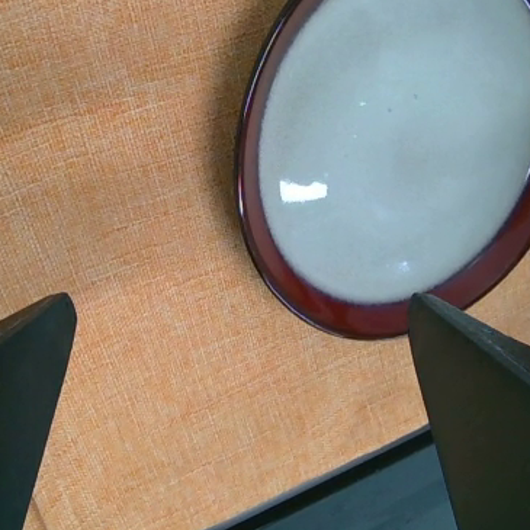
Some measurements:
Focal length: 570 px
Depth reading at the plate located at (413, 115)?
Close to 268 millimeters.

Which direction and how far sideways to align the fingertips with the orange cloth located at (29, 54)?
Just about 74 millimeters to the left.

Checking alignment with the plate: does the arm go left or right?
From what I can see, right.

